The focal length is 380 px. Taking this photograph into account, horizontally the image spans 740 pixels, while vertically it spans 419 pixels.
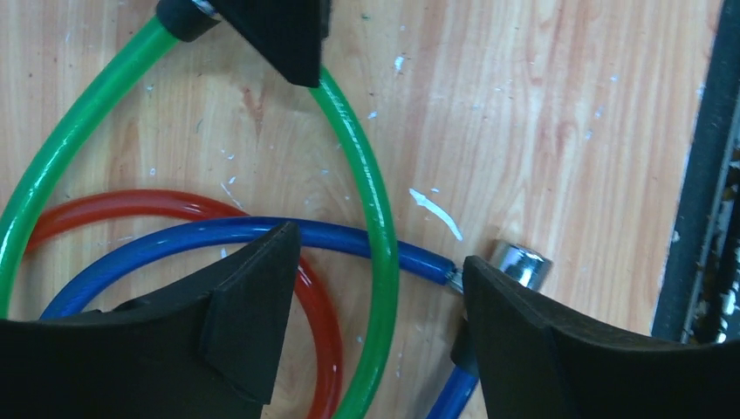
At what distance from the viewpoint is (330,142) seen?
178 mm

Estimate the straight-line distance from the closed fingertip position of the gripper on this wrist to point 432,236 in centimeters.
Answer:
4.1

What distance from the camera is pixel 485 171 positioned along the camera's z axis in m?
0.175

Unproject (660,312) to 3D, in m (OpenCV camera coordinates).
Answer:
(0.140, 0.049, 0.184)

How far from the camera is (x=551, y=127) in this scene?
172 mm

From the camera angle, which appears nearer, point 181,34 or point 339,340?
point 181,34

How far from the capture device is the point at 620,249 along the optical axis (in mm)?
176

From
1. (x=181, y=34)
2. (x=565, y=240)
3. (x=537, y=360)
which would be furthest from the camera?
(x=565, y=240)

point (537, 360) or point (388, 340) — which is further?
point (388, 340)

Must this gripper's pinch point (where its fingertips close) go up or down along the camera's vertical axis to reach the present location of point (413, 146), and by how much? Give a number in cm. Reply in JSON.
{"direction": "up", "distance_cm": 5.0}

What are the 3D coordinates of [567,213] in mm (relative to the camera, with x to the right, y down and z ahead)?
(89, 0, 175)

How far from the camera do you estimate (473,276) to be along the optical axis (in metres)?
0.127

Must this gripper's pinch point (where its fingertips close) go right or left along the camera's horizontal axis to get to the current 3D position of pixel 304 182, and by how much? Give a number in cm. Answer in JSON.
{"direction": "left", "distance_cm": 3.4}

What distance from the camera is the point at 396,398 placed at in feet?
0.619

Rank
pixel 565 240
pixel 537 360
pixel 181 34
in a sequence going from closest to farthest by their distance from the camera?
1. pixel 537 360
2. pixel 181 34
3. pixel 565 240

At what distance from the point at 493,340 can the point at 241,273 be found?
2.84 inches

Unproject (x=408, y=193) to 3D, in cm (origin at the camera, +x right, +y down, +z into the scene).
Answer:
(1.5, -0.9, 17.8)

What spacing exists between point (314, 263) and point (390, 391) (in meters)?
0.075

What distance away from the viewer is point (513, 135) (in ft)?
0.568

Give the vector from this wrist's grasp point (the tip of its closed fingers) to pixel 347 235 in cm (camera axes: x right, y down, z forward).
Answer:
(-1.2, -0.9, 1.8)

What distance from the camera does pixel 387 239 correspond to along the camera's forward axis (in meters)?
0.160

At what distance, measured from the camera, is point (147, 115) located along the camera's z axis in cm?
18.0

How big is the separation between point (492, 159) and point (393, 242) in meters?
0.061

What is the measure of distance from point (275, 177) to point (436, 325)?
10.6 centimetres

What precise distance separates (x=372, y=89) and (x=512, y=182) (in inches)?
3.08

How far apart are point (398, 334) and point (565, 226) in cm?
9.5
